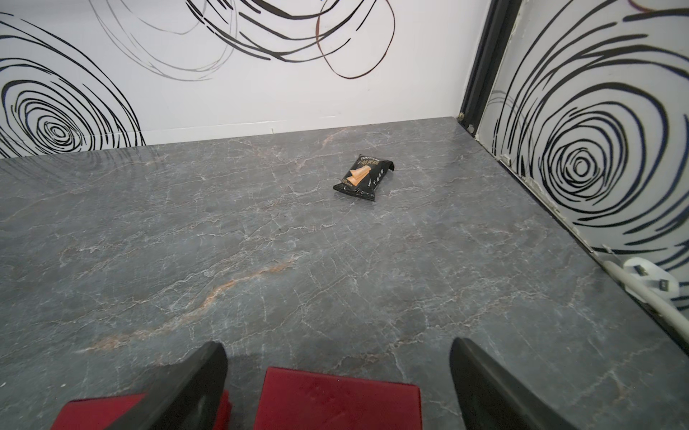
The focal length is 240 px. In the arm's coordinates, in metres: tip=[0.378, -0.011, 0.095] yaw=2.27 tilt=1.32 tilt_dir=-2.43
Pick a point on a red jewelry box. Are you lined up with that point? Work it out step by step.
Red jewelry box: at (341, 398)
Spot straight below the gripper: (343, 390)
Offset right in the picture ≈ -0.001 m
Offset up in the picture ≈ -0.003 m
Picture right, in the arm's axes = (cos(yaw), sin(yaw)) = (cos(2.27), sin(2.27)) = (-0.644, 0.765)
Picture up, in the arm's axes = (-sin(yaw), cos(yaw)) = (-0.765, -0.644)
Move = offset right * picture right + offset up * picture up = -0.001 * (-0.644, 0.765) + (-0.003) * (-0.765, -0.644) = (0.003, 0.001) m
Target = tip + move = (0.378, -0.011) + (0.003, 0.001) = (0.381, -0.010) m
Distance to move = sqrt(0.003^2 + 0.001^2) = 0.003 m
Lined up (within 0.02 m)? 0.003 < 0.02, so yes
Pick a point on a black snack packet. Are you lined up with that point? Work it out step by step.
Black snack packet: at (363, 177)
Spot straight below the gripper: (343, 390)
Offset right in the picture ≈ 0.025 m
Offset up in the picture ≈ 0.205 m
Picture right, in the arm's axes = (cos(yaw), sin(yaw)) = (cos(2.27), sin(2.27)) = (-0.644, 0.765)
Picture up, in the arm's axes = (-sin(yaw), cos(yaw)) = (-0.765, -0.644)
Move = offset right * picture right + offset up * picture up = 0.025 * (-0.644, 0.765) + 0.205 * (-0.765, -0.644) = (-0.173, -0.113) m
Target = tip + move = (0.378, -0.011) + (-0.173, -0.113) = (0.205, -0.124) m
Distance to move = sqrt((-0.173)^2 + (-0.113)^2) = 0.207 m
Lined up (within 0.02 m)? 0.207 >= 0.02, so no
